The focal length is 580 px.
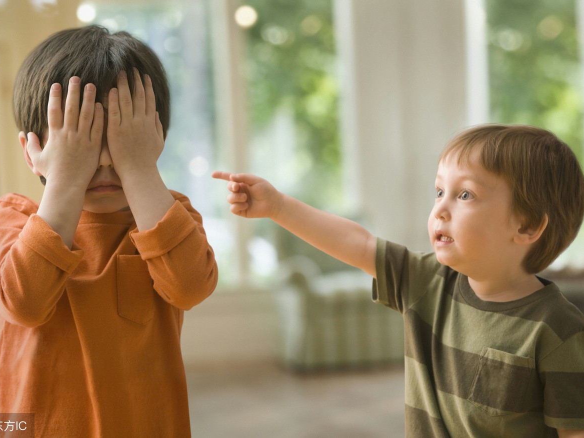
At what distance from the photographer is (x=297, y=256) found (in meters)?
4.05

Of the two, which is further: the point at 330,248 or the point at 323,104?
the point at 323,104

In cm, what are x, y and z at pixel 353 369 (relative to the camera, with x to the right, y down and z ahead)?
(40, 99, 379)

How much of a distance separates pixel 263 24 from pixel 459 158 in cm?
405

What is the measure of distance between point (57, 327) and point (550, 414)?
74 centimetres

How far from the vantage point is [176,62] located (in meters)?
4.47

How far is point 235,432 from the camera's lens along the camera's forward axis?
102 inches

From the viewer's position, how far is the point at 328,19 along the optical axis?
15.8 ft

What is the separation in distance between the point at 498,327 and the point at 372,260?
0.24 m

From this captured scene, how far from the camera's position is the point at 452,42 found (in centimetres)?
482

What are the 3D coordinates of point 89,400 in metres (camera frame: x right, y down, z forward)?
(-0.29, 0.27, 0.84)

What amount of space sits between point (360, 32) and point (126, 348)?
4338 mm

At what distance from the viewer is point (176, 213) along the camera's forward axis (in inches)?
31.9

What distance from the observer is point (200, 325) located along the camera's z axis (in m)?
4.35

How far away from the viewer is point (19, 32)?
3548 millimetres

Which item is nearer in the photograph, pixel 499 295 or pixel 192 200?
pixel 499 295

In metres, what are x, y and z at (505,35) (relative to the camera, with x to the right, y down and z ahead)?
(1.88, -1.62, 5.07)

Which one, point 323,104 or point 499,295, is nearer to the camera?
point 499,295

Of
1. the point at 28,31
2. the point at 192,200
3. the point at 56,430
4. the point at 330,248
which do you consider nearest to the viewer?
the point at 56,430

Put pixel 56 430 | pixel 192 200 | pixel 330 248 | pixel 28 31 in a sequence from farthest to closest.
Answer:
pixel 192 200, pixel 28 31, pixel 330 248, pixel 56 430

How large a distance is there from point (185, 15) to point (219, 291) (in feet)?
7.13

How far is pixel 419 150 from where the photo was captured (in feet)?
15.8

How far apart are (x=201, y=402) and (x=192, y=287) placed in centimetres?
249
